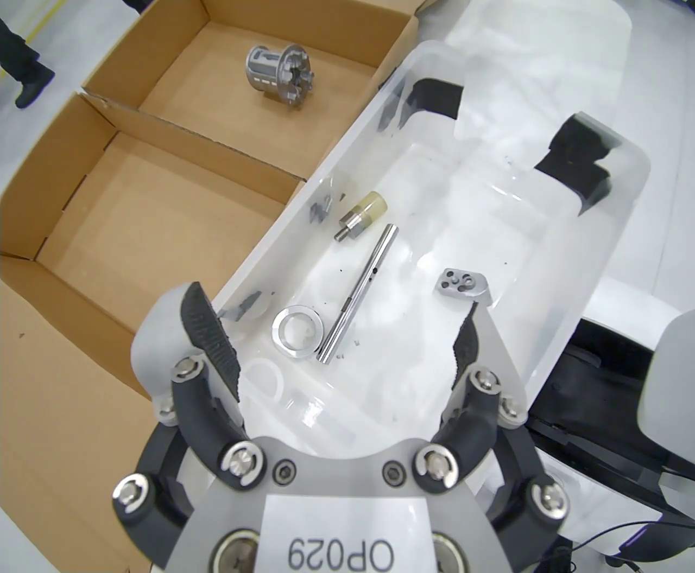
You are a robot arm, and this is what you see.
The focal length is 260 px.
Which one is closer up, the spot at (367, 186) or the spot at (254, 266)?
the spot at (254, 266)
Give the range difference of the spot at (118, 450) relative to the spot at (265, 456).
~5.5 inches
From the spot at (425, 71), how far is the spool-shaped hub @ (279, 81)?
~6.1 inches
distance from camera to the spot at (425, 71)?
~7.9 inches
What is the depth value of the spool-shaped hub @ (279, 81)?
~10.4 inches
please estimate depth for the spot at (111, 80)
~11.3 inches
